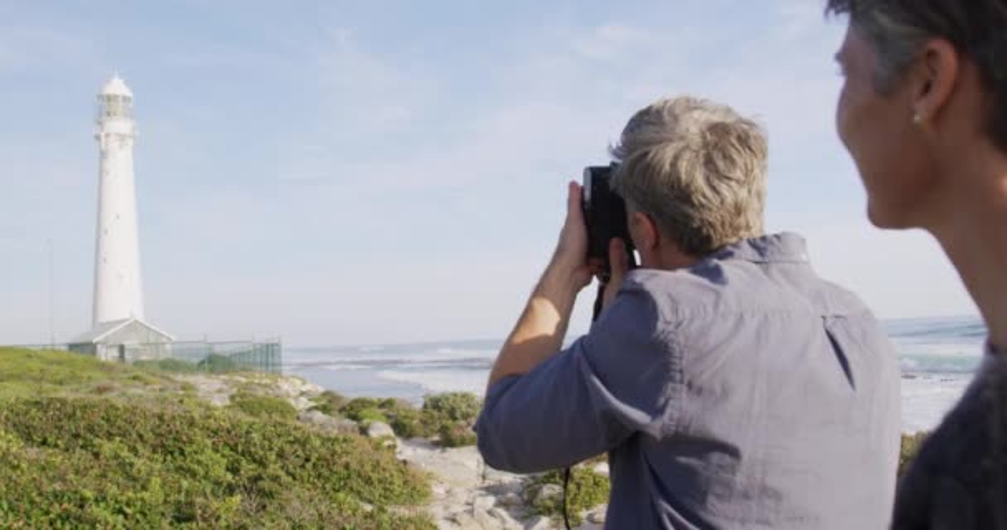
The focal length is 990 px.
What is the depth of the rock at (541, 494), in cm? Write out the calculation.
Endpoints: (525, 496), (561, 492)
Real size: about 36.7 cm
Apparent size = sqrt((561 - 525)^2 + (496 - 492)^2) = 36 px
Depth = focal length * real size / apparent size = 990 * 36.7 / 36 = 1009.2 cm
